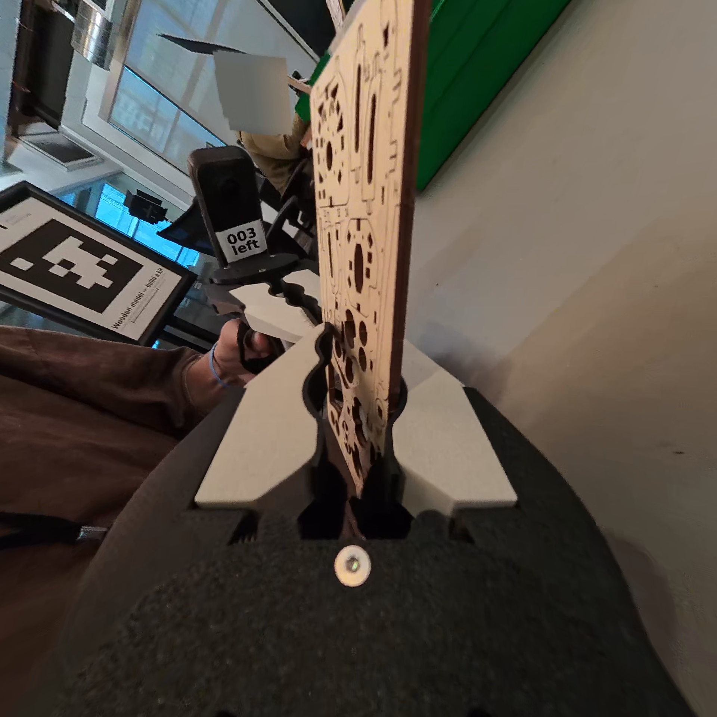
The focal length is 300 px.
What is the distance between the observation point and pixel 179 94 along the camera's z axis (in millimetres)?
3836

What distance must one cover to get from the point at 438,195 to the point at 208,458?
0.364 meters

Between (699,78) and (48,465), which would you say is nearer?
(699,78)

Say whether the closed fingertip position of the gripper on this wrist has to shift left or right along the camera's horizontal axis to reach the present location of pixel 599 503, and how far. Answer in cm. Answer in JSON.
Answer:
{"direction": "right", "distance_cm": 9.6}

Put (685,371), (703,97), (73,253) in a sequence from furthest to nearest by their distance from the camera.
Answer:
(73,253) → (703,97) → (685,371)

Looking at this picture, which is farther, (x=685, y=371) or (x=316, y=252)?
(x=316, y=252)

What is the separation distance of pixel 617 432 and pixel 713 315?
0.186ft

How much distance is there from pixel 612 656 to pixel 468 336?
183mm

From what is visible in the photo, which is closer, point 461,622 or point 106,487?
point 461,622

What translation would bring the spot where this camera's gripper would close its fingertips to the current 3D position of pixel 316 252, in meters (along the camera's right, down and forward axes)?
(-0.181, -0.440, 1.140)

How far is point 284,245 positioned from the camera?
1.136 metres

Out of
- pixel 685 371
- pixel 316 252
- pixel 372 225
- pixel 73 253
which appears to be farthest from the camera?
pixel 316 252

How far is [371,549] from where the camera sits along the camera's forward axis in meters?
0.052

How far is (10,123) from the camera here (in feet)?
9.816

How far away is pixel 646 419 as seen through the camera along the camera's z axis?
119mm

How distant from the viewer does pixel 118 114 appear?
3863 millimetres

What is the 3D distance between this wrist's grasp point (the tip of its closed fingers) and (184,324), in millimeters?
590

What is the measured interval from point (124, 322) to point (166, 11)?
508.4cm

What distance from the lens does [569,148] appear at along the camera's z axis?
0.215 meters

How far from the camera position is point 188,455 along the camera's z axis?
73mm

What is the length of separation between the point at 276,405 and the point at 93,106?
572.0cm

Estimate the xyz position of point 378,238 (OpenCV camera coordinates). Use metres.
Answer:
(0.005, -0.031, 0.079)

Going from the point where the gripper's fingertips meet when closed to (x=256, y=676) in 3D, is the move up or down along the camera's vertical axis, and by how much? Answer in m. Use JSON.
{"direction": "down", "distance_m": 0.056}

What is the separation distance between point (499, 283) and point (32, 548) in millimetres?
373

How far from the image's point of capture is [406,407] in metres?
0.087

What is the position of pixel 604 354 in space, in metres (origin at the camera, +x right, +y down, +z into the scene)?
(0.115, -0.002, 0.140)

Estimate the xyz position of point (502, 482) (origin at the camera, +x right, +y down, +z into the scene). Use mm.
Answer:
(32, 27, 67)
